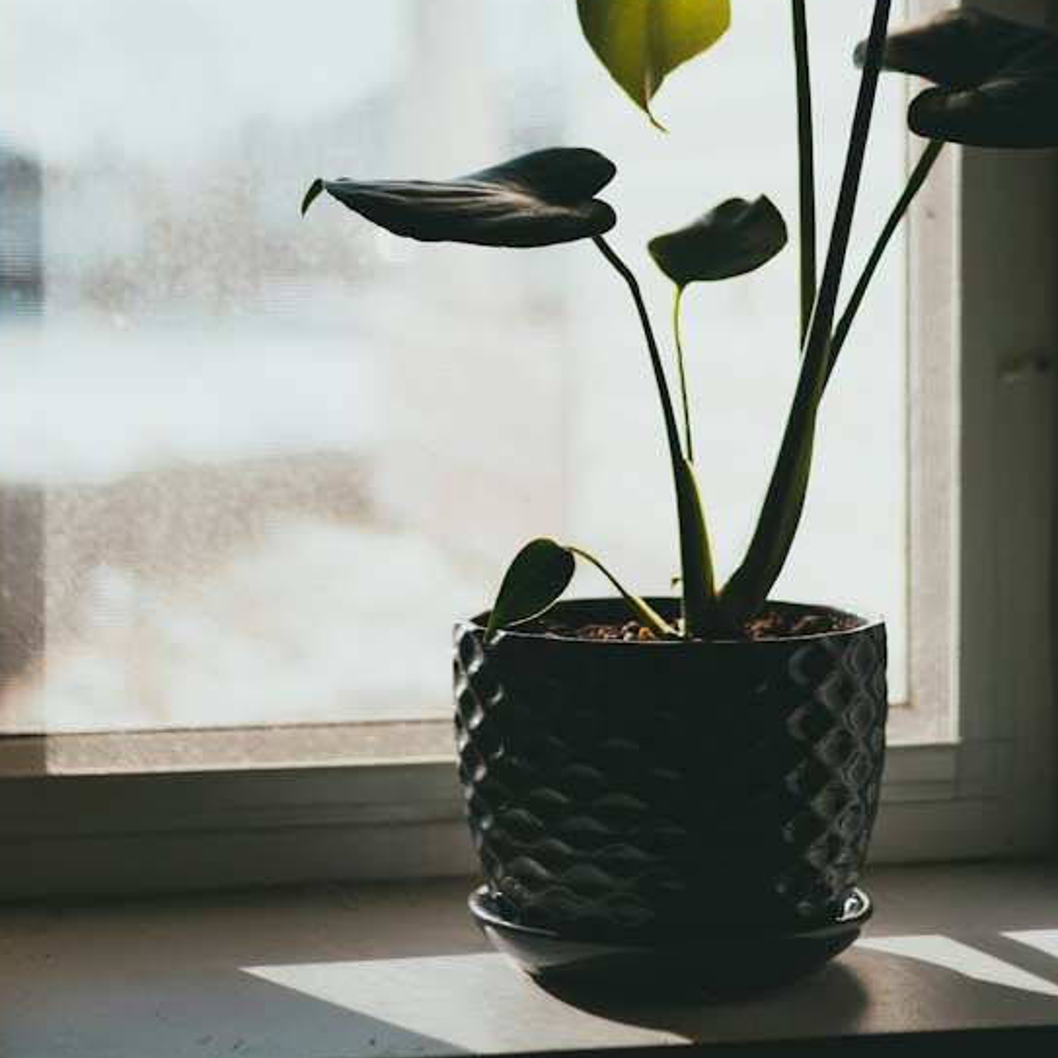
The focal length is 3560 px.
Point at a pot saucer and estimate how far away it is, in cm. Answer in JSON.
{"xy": [669, 957], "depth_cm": 127.9}
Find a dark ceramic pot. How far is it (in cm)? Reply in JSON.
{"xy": [671, 790], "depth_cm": 126.6}
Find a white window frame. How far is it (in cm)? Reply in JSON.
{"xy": [306, 776], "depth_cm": 141.0}
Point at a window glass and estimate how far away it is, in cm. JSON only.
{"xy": [369, 6], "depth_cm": 142.3}
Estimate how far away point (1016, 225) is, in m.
1.47
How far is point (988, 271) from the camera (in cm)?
146.7
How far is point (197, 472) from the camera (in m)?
1.41
